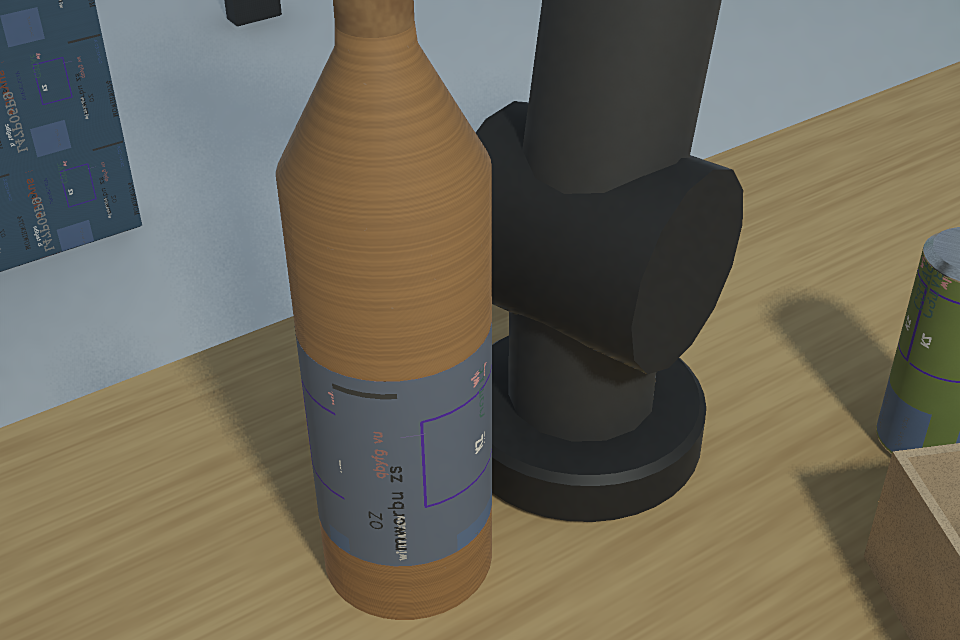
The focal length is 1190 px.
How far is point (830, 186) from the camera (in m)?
0.920
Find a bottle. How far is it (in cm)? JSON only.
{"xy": [393, 318], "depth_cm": 47.7}
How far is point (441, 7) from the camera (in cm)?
287.1
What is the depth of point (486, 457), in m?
0.563
